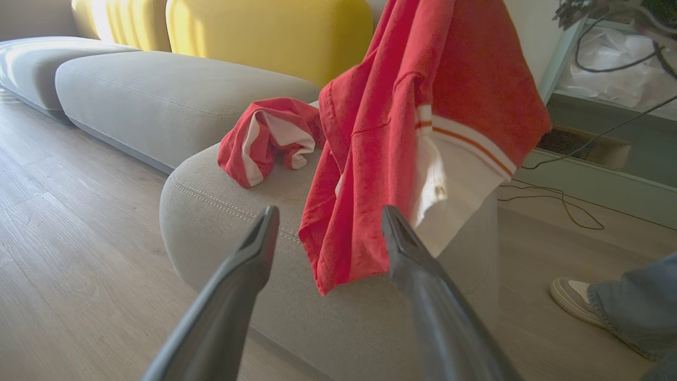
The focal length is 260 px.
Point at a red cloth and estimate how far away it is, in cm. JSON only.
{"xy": [278, 127], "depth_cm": 37.7}
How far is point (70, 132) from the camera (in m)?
1.29
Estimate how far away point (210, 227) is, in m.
0.40
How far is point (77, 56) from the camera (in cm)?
124.0
